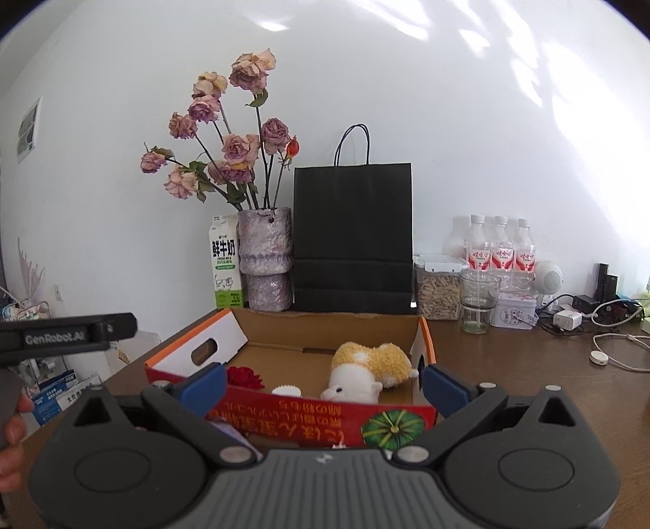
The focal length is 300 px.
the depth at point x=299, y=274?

Approx. 65.7 cm.

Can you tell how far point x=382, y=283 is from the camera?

Approx. 61.7 cm.

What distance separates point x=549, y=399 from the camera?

Approx. 6.9 cm.

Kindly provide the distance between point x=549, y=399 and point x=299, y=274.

Approx. 60.6 cm.

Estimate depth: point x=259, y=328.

Approx. 51.6 cm.

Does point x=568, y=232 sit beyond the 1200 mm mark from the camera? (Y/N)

N.

